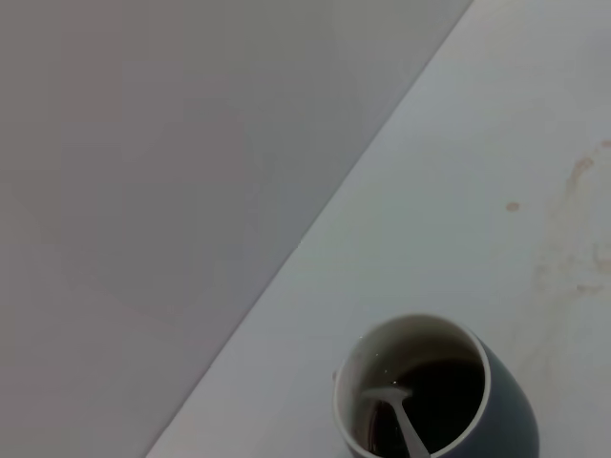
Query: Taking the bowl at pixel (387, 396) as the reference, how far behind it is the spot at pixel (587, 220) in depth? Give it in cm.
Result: 5.8
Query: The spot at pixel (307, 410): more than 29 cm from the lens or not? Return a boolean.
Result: True
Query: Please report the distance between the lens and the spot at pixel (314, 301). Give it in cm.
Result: 46.7
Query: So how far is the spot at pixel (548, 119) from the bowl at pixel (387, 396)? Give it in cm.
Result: 27.1
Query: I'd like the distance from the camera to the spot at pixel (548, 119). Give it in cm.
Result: 46.6
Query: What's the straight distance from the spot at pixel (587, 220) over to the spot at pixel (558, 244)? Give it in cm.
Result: 2.5
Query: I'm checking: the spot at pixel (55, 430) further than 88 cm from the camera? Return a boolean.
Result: False
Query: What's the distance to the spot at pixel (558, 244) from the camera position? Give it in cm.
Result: 38.9
